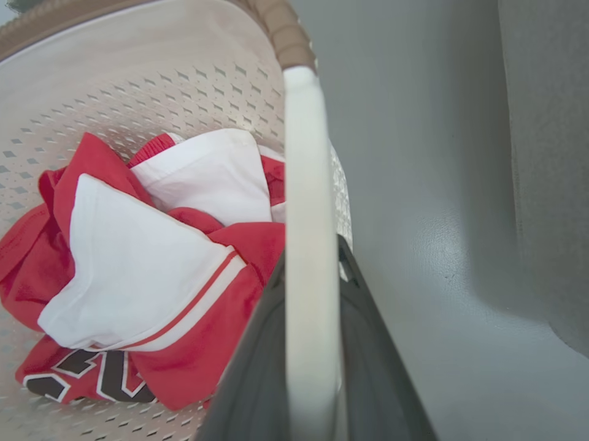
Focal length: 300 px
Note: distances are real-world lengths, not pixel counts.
distance from pixel 456,91 to pixel 140,128 - 23.0 centimetres
nearer item, pixel 140,128 vs pixel 64,88 - pixel 64,88
pixel 456,91 range from camera - 21.6 centimetres
pixel 189,66 depth value - 15.7 centimetres
pixel 35,107 depth value - 18.5 centimetres
depth reading for pixel 418,99 - 22.5 centimetres
viewer distance to pixel 260,254 - 19.5 centimetres
